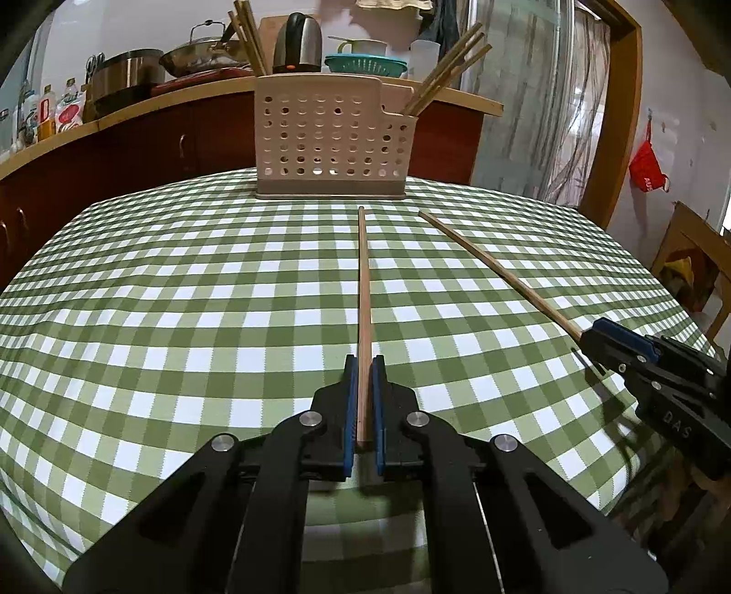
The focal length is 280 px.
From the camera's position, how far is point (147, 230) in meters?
0.231

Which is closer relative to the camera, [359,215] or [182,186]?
[359,215]

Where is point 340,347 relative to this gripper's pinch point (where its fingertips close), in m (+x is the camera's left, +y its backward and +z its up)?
(0.012, -0.011, 0.008)

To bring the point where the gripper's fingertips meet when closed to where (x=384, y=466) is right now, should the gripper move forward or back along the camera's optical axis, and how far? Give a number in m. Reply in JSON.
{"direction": "back", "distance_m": 0.067}

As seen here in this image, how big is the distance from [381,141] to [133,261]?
28.1 centimetres

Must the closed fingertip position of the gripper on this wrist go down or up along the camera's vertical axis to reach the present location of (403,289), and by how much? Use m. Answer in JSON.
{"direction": "up", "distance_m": 0.038}

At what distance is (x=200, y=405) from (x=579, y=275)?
1.122 feet

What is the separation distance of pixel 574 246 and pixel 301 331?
1.212 ft

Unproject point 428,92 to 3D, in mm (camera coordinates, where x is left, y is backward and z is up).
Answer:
(-70, -245, 223)

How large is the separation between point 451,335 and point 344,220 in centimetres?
16.3

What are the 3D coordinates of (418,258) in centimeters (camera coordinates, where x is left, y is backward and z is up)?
(-4.3, -22.2, 2.9)

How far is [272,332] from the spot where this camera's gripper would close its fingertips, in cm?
5.3

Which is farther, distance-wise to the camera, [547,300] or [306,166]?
[306,166]

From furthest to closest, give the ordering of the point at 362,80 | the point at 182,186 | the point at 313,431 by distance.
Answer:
the point at 182,186
the point at 362,80
the point at 313,431

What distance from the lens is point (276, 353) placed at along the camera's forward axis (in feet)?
0.441

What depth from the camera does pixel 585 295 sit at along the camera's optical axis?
0.208 meters

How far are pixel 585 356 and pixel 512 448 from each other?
0.470ft

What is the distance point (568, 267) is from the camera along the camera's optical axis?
249mm

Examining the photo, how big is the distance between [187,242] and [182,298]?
3.33 inches

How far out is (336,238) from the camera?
9.28 inches

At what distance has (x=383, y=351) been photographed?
14.3 cm

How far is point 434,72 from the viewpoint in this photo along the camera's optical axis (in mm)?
234

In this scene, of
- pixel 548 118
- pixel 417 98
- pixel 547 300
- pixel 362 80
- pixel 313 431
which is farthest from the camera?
pixel 548 118

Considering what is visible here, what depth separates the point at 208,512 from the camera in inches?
1.55

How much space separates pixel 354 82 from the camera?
231 mm

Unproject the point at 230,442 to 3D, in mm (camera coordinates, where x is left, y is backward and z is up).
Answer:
(36, -62, -39)

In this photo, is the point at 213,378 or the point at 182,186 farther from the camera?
the point at 182,186
